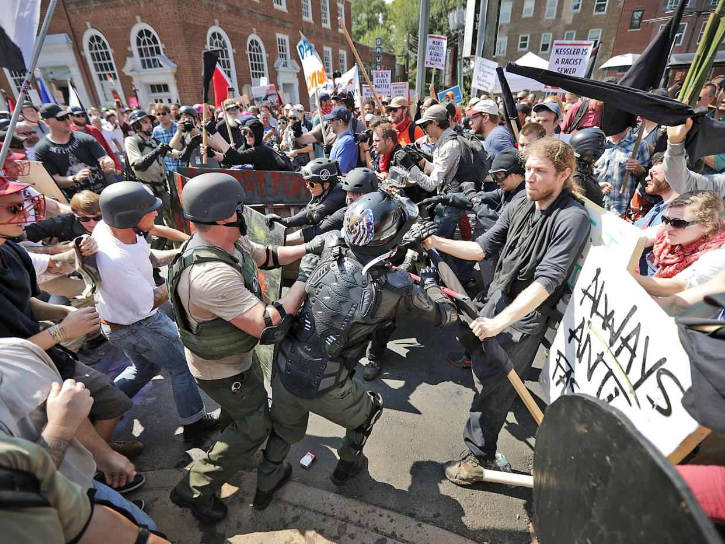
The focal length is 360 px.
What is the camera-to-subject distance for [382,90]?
10859mm

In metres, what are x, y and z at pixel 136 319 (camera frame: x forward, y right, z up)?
(2.65, -1.66, -0.35)

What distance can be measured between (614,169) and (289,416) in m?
5.15

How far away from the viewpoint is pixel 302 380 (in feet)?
6.79

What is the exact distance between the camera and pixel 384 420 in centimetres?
311

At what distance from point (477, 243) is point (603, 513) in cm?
217

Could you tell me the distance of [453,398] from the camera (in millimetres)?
3348

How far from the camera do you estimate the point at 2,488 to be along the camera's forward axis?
815mm

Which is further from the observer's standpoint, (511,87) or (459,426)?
(511,87)

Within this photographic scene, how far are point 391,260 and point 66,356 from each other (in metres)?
2.14

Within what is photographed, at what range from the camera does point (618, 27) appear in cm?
3184

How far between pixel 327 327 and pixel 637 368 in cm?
150

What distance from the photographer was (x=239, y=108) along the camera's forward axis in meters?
10.6

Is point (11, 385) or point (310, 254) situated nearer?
point (11, 385)

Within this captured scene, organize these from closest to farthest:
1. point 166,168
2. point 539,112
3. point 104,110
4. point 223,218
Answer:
point 223,218 < point 539,112 < point 166,168 < point 104,110

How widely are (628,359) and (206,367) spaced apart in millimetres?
2267

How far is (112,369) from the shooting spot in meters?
3.82

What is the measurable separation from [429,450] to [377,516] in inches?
26.7

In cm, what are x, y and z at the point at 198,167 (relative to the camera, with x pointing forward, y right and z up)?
(589, -269, 172)

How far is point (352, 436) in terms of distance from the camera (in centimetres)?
241

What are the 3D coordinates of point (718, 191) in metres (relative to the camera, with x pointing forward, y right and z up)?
(3.22, 3.20, 0.73)

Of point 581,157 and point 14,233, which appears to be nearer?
point 14,233

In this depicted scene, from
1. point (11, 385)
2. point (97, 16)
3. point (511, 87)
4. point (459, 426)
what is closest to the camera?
point (11, 385)
